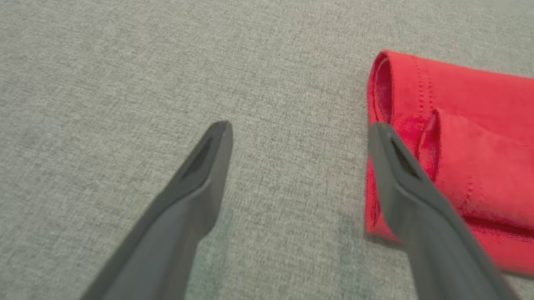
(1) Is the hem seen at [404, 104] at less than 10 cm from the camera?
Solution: nope
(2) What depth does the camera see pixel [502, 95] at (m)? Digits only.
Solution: 0.152
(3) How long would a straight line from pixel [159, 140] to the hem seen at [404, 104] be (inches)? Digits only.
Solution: 4.2
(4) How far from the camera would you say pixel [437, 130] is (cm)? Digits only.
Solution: 13.1
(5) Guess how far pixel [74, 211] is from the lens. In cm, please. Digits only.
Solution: 13.1
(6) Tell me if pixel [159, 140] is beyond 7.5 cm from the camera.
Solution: yep
